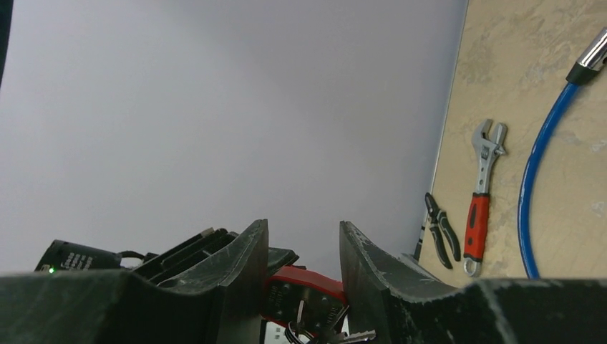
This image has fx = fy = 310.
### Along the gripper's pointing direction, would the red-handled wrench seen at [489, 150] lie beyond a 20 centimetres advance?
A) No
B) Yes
B) Yes

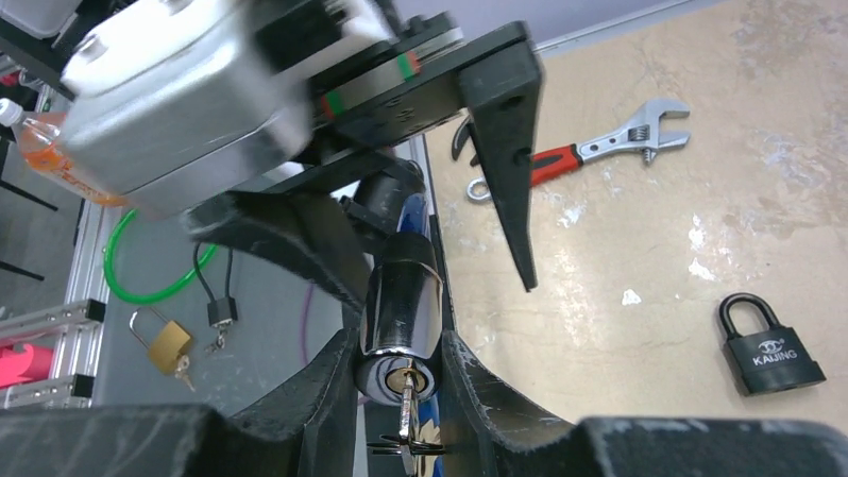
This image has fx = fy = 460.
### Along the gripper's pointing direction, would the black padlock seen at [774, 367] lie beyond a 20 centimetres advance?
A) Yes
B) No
B) No

